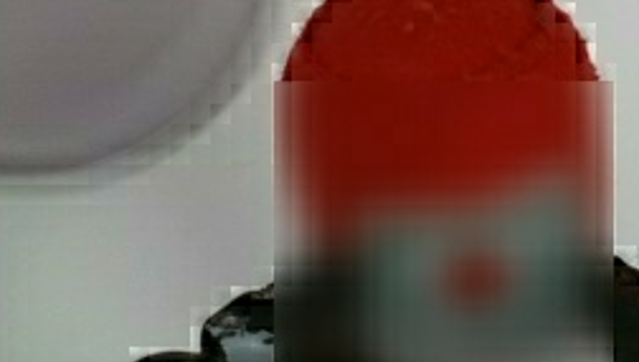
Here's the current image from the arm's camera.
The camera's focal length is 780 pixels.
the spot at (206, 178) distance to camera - 35 centimetres.
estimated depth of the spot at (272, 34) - 35 centimetres.
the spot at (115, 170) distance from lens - 35 centimetres.
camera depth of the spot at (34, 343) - 35 centimetres.
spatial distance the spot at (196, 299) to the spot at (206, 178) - 5 centimetres.
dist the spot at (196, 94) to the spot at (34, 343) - 13 centimetres.
